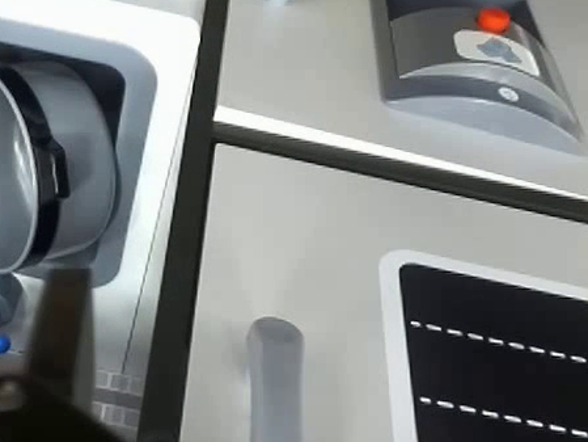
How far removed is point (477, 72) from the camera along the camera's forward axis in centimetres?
50.6

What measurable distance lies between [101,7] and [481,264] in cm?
23.6

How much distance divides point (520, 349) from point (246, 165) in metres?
0.14

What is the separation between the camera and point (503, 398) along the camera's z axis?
0.37 meters

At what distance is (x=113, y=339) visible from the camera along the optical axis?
648 mm

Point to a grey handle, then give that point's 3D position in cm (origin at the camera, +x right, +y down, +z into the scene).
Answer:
(275, 408), at (-0.6, 5.8, 30.2)

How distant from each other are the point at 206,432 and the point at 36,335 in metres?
0.20

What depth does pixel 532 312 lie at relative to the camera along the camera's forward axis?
16.14 inches

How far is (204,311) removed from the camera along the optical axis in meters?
0.36

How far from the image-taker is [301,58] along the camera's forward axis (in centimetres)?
51.0

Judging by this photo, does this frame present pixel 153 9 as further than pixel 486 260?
Yes

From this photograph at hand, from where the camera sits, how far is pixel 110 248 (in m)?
0.59

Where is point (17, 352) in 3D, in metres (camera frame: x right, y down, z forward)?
(-0.194, 0.092, 0.660)

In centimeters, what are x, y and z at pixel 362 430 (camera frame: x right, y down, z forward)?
(2.3, 7.2, 34.0)

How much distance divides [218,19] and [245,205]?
150 millimetres

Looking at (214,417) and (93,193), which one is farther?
(93,193)

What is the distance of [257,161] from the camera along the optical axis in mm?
440

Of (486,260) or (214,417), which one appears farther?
(486,260)
